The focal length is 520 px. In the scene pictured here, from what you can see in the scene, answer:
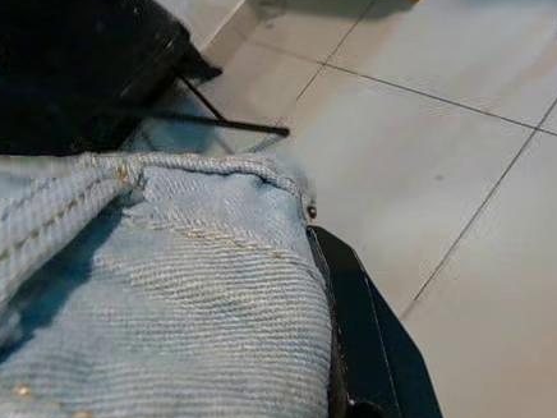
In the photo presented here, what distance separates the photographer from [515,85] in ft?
3.117

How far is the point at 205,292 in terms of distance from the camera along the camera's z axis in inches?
2.87

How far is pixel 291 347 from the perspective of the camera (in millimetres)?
68

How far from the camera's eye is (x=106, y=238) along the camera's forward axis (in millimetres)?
79

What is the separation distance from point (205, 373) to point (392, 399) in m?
0.023

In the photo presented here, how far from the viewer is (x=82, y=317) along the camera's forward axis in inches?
2.66

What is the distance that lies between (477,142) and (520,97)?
11.1cm

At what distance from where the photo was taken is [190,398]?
6.2 cm

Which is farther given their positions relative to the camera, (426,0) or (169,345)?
(426,0)

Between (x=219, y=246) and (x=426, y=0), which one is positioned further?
(x=426, y=0)

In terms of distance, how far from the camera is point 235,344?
6.8cm

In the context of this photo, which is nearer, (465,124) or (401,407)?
(401,407)

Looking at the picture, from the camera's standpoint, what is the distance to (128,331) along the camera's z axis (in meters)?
0.067

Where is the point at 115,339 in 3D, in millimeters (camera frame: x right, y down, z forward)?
(-21, 16, 66)

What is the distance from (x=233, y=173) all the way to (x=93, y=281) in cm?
3.5

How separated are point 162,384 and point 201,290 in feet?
0.048

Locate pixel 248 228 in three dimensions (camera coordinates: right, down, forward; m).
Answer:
(-0.005, 0.003, 0.082)

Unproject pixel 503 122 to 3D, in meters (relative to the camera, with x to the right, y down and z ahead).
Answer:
(0.399, -0.155, 0.931)

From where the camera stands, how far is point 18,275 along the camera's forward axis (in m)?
0.066

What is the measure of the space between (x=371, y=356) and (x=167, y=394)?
2.7 centimetres
